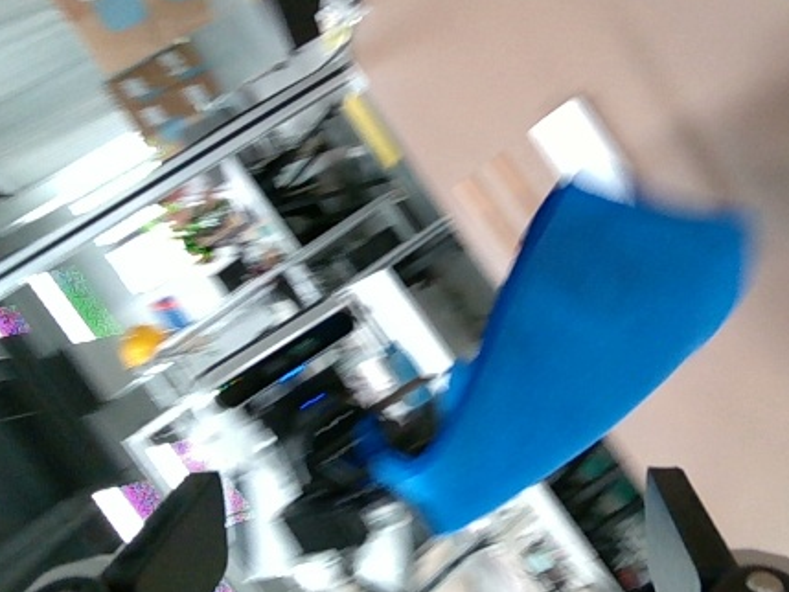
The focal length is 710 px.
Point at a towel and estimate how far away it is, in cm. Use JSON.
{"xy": [596, 328], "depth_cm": 36.0}
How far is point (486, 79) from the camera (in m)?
0.91
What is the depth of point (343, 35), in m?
1.21
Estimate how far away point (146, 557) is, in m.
0.12
